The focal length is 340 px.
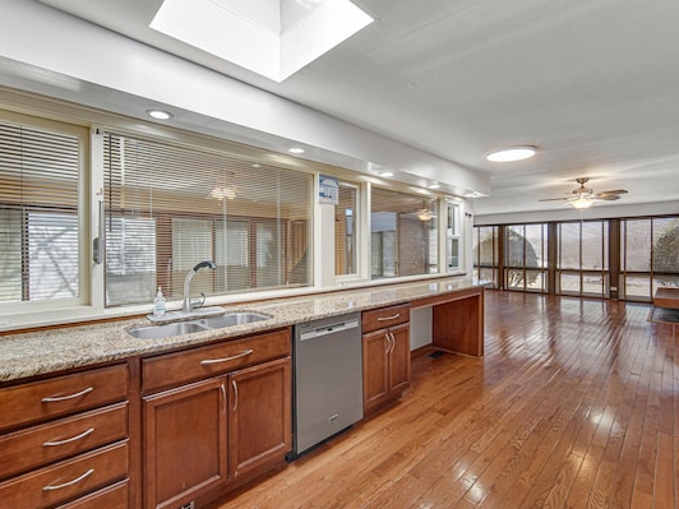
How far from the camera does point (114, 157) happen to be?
2049 millimetres

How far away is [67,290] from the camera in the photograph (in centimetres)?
188

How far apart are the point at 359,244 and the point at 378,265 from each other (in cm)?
49

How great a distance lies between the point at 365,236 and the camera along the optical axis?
3.77m

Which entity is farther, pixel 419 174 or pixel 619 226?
pixel 619 226

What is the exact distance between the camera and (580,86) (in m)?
2.33

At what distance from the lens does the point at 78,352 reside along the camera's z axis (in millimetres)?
1392

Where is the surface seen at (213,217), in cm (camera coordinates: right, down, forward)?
(-97, -29, 257)

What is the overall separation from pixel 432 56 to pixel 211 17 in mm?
1232

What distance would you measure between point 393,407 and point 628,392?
224 centimetres

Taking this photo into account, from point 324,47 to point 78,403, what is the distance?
2034 millimetres

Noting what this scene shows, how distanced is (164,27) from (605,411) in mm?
4097

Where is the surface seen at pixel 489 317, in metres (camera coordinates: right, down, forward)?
(2.89, 1.21, 6.87)

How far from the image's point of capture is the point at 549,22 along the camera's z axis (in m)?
1.65

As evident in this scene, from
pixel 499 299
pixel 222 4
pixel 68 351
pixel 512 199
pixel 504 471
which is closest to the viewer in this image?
pixel 68 351

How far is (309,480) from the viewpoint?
2.01 metres

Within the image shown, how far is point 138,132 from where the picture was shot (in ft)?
6.88

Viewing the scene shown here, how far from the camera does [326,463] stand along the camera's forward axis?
7.11 ft

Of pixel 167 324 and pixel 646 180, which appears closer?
pixel 167 324

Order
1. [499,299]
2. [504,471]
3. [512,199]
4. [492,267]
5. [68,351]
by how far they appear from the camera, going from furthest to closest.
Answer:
[492,267] > [499,299] > [512,199] > [504,471] > [68,351]

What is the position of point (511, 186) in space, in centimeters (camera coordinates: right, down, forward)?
(294, -117, 609)

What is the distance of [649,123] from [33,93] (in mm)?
4417
